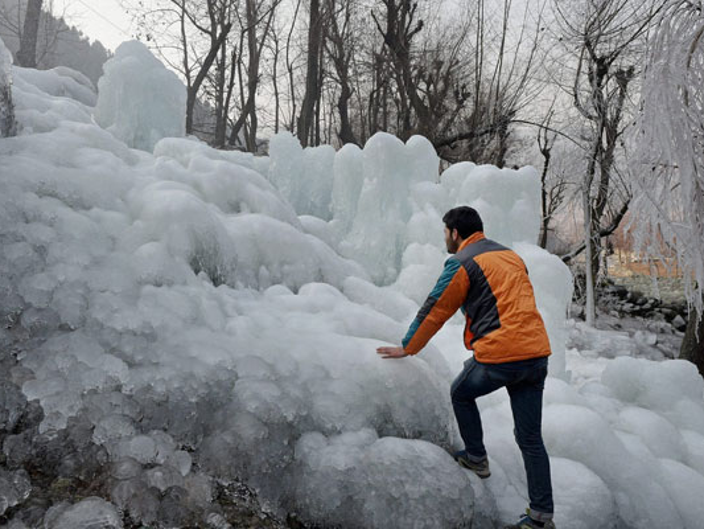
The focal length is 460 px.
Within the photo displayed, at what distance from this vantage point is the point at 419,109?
1154 cm

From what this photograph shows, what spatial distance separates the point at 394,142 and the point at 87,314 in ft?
14.0

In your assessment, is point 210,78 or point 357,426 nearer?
point 357,426

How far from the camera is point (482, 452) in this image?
2.55 m

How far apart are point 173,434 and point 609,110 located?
10.5m

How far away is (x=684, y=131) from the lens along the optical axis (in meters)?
3.55

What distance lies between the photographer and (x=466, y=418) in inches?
97.3

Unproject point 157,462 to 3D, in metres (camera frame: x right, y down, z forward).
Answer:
(-0.84, 0.86, 1.98)

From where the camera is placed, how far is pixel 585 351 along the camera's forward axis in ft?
25.1

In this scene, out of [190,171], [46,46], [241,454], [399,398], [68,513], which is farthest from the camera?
[46,46]

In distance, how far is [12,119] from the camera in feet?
10.7

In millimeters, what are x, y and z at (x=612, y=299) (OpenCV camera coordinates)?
(9122, 1226, 16447)

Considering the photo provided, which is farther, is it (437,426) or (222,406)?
(437,426)

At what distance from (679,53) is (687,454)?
310 centimetres

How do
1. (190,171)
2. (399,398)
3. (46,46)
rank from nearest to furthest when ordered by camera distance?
1. (399,398)
2. (190,171)
3. (46,46)

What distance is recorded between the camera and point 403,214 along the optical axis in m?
5.89

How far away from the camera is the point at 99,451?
1.93 m

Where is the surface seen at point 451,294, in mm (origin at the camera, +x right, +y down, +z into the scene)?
(502, 151, 2359)

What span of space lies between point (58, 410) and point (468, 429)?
1.98 meters

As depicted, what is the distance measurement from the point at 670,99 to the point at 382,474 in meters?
3.45

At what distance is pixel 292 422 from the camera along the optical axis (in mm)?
2350

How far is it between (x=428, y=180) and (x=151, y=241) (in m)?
3.94

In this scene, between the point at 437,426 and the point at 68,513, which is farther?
the point at 437,426
